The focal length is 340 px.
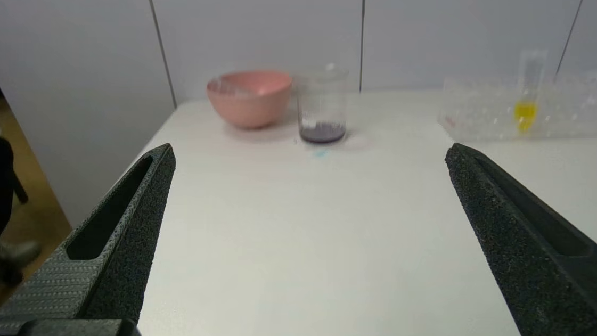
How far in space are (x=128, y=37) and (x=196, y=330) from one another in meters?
0.611

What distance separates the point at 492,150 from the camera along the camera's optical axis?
489 millimetres

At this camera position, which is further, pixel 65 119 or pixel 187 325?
pixel 65 119

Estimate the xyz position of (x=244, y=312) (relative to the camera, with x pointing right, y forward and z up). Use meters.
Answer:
(-0.046, 0.291, -0.123)

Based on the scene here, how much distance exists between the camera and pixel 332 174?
462 mm

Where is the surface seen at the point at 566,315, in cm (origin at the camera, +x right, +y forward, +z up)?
(5.3, 6.9, -2.9)

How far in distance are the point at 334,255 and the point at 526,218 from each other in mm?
263

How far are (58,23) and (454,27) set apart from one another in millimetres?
775

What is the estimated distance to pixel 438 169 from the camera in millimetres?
457

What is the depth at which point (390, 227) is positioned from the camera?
37.1cm

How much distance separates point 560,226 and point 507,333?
0.778 feet

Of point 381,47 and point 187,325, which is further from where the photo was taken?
point 381,47

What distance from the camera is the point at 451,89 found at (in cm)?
67.7

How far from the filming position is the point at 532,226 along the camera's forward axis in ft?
0.275

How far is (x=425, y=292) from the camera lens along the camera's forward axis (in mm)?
300

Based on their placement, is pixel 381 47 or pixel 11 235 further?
pixel 11 235

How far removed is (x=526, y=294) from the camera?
0.082 m

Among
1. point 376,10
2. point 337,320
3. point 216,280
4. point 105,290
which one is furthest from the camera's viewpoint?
point 376,10

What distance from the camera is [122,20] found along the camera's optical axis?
0.650m

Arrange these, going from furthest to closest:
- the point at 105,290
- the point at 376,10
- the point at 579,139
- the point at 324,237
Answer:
1. the point at 376,10
2. the point at 579,139
3. the point at 324,237
4. the point at 105,290

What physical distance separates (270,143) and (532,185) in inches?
13.95

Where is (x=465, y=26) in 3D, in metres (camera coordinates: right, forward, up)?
(0.322, 0.667, 0.273)

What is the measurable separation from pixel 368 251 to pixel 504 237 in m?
0.260
